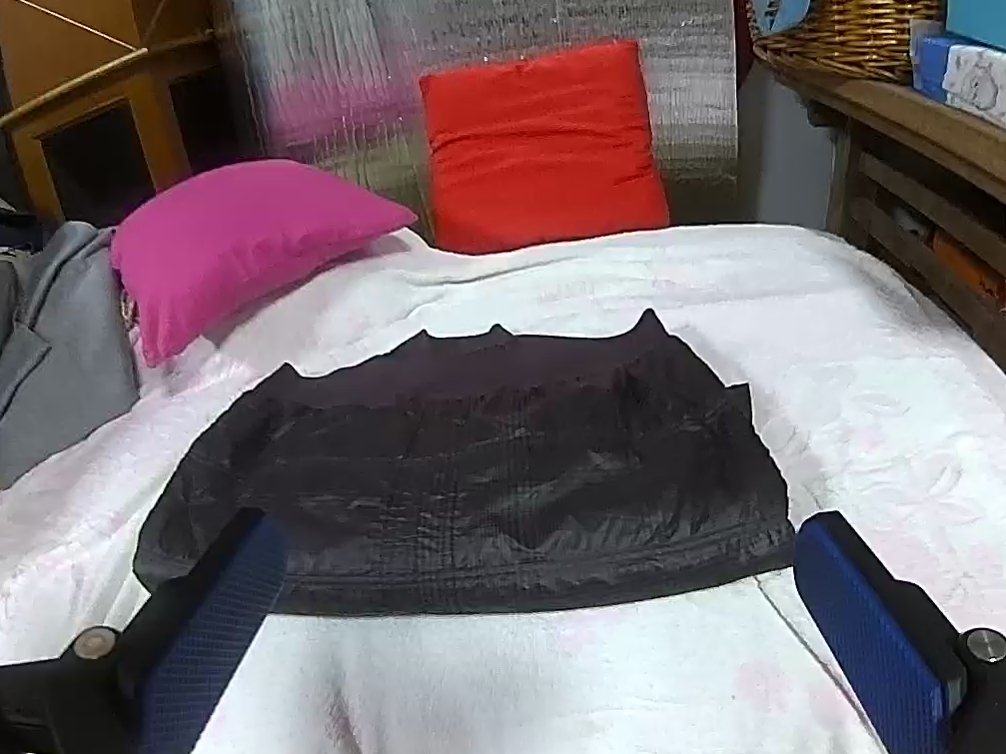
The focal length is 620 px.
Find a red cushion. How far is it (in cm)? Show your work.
Position in the image: (543, 148)
Edge pixels: (427, 169), (651, 131)
Size in the image = √((651 − 427)² + (169 − 131)²) = 227 px
True size ≈ 40.9 cm
Depth = focal length × true size ÷ size in the image = 620 × 40.9 ÷ 227 = 111.7 cm
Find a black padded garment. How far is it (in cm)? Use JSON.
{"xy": [474, 477], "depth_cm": 45.4}
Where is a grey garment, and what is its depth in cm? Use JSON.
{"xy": [44, 348], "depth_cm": 68.9}
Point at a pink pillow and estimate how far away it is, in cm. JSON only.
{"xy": [234, 238], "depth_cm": 71.7}
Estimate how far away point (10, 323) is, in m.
0.696
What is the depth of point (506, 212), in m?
1.007
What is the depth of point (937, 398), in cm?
52.8
